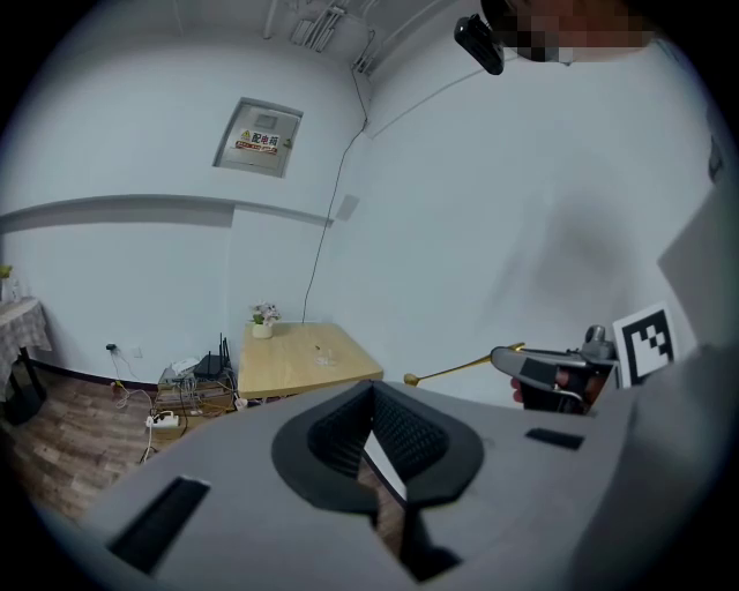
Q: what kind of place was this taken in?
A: it's an indoor room with plain pale walls and a wood-look floor.
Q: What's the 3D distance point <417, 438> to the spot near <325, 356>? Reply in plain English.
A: About 838 mm, straight-line.
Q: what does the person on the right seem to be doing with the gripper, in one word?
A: holding
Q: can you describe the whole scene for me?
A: a wide fisheye view shows a pale-walled room with a light wooden table in the corner, a potted flower on it, and some networking gear and cables beside it. a gray electrical box door with a yellow warning sign is set in the wall above. in the foreground there's a gray and black gripper, and on the right a hand is near another device that holds a long golden utensil, with a black and white marker next to it.
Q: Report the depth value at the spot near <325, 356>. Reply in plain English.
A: 828 mm, roughly.
